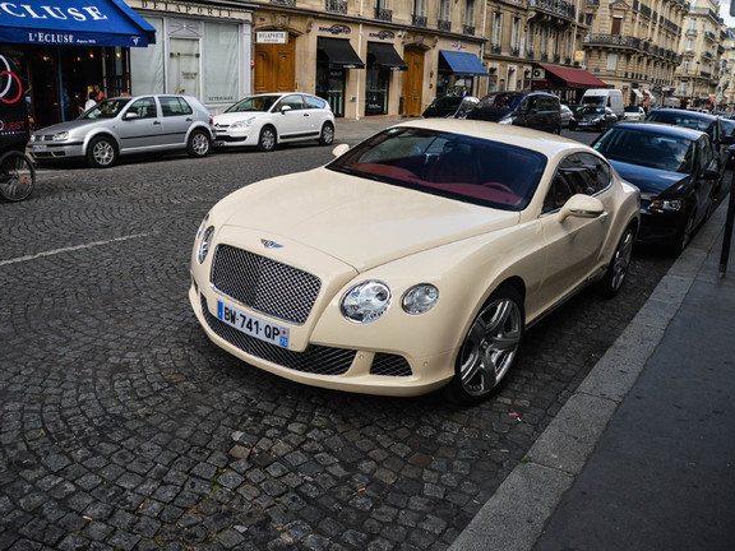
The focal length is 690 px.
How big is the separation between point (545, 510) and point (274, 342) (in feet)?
5.23

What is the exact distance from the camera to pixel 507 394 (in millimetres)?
4375

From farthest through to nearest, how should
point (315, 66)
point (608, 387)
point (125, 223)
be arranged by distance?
point (315, 66) > point (125, 223) > point (608, 387)

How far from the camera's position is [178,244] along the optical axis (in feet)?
24.6

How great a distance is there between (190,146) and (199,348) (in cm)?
1238

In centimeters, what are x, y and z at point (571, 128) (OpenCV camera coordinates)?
(1069, -774, 3665)

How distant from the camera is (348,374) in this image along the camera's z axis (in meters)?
3.68

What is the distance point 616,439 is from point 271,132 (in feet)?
51.7

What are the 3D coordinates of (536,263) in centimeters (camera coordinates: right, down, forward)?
(109, -8, 450)

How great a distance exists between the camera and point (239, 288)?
12.9 ft

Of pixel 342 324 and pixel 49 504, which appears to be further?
pixel 342 324

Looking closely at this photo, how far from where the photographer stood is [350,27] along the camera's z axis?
31898mm

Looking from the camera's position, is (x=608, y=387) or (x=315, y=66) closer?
(x=608, y=387)

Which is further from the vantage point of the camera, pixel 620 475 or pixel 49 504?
pixel 620 475

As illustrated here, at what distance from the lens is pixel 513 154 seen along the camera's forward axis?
5.08m

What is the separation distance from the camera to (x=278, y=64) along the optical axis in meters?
28.6

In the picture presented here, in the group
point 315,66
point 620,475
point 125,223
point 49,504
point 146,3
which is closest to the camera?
point 49,504

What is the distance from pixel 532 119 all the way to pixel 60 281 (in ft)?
65.9

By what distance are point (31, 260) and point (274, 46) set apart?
23608mm

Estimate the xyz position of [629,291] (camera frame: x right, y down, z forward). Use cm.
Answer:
(262, 16, 698)

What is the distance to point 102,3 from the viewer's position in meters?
19.0

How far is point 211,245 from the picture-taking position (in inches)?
165

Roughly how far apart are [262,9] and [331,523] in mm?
26904
